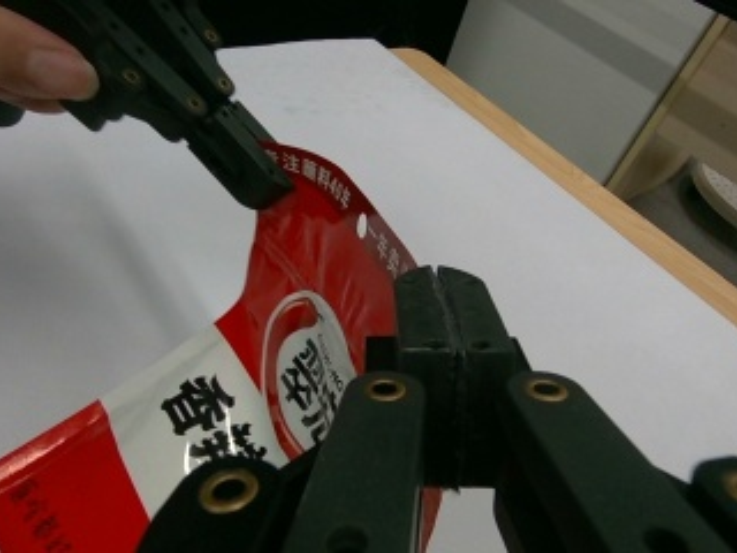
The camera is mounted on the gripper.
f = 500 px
<question>How far away from the viewer does the point at <544, 79> sit?
[a] 1.48 meters
[b] 5.49 meters
[c] 2.85 meters</question>
<answer>[a] 1.48 meters</answer>
<question>what depth is the point at <546, 97> at
[a] 1.49 meters
[b] 0.77 meters
[c] 5.61 meters
[d] 2.89 meters</question>
<answer>[a] 1.49 meters</answer>
<question>I'm trying to figure out how much farther back the point at <155, 455> is than the point at <199, 63>. Any idea?
[a] 0.02 meters
[b] 0.03 meters</question>
<answer>[b] 0.03 meters</answer>
<question>When you look at this photo, can you tell me which of the two, the point at <570, 427> or the point at <590, 339>, is positioned farther away from the camera that took it?
[a] the point at <590, 339>
[b] the point at <570, 427></question>
<answer>[a] the point at <590, 339></answer>
<question>How far away from the viewer does the point at <385, 107> sit?
[a] 0.49 meters
[b] 0.23 meters</question>
<answer>[a] 0.49 meters</answer>
<question>Estimate the real-world distance between the point at <590, 339> and the point at <199, 63>.
[a] 0.28 meters
[b] 0.14 meters</question>
<answer>[a] 0.28 meters</answer>
